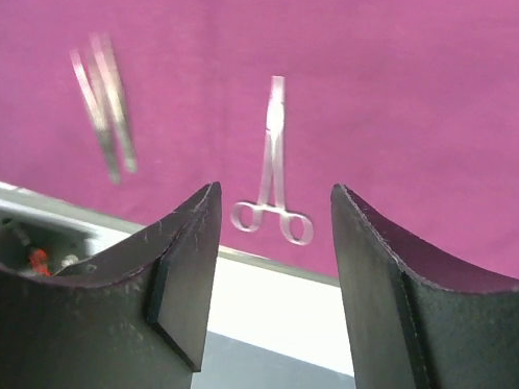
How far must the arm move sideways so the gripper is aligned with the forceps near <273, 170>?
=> 3 mm to the left
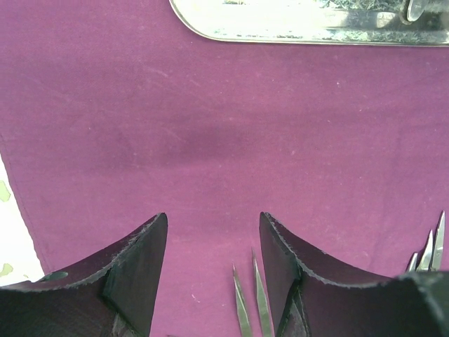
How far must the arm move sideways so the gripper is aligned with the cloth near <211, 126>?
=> 4 mm to the left
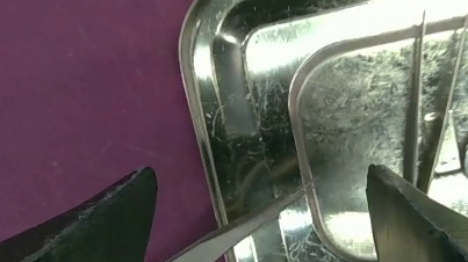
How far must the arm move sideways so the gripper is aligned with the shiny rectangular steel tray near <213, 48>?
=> 21 mm to the left
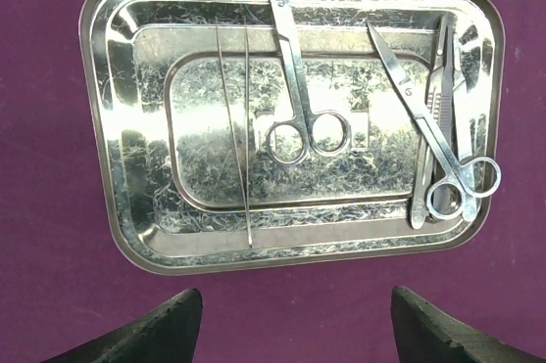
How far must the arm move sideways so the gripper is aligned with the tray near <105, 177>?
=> 114 mm to the left
